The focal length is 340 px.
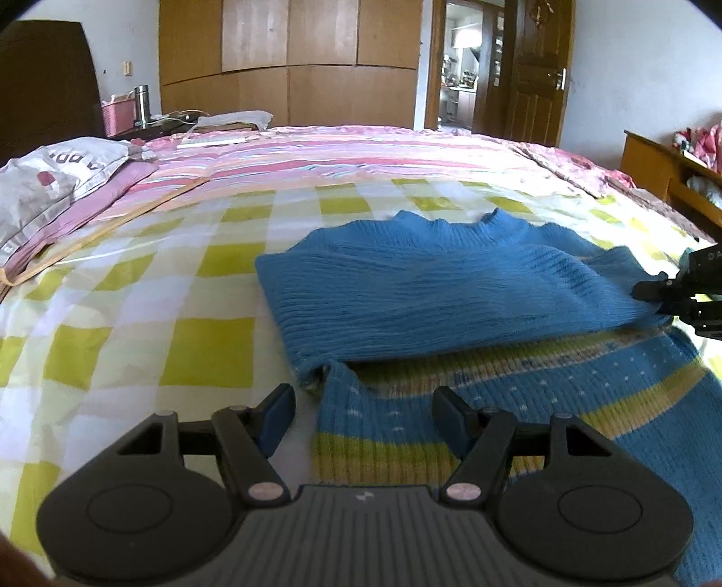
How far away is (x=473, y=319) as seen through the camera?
0.193 m

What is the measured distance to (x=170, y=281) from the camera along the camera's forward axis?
0.239m

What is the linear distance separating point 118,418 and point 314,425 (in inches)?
4.30

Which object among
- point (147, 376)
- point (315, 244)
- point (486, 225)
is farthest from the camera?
point (486, 225)

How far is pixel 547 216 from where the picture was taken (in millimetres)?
394

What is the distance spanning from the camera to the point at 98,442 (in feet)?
0.412

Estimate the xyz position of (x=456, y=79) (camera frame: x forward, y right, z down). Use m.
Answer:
(4.894, 1.708, -4.268)

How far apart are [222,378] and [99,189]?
22.21 inches

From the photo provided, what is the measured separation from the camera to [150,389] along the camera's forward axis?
0.156m

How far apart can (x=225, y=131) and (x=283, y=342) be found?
1188 mm

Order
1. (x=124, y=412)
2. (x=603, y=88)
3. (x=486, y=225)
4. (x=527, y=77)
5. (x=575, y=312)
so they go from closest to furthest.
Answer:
(x=124, y=412), (x=575, y=312), (x=486, y=225), (x=603, y=88), (x=527, y=77)

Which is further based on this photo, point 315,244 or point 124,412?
point 315,244

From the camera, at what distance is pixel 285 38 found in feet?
4.889

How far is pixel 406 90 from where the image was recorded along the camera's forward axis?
1.857 metres

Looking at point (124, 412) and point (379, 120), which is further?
point (379, 120)

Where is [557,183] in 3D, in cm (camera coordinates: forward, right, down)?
(59.3, 41.4, -27.7)

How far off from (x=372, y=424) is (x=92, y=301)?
0.811 ft

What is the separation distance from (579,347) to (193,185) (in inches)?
24.31

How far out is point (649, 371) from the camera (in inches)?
6.89

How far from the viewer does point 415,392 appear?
168 millimetres

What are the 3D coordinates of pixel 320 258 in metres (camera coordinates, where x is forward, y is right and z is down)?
(0.246, -0.032, -0.041)

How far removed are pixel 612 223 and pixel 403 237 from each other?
400mm

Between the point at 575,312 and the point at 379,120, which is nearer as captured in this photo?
the point at 575,312
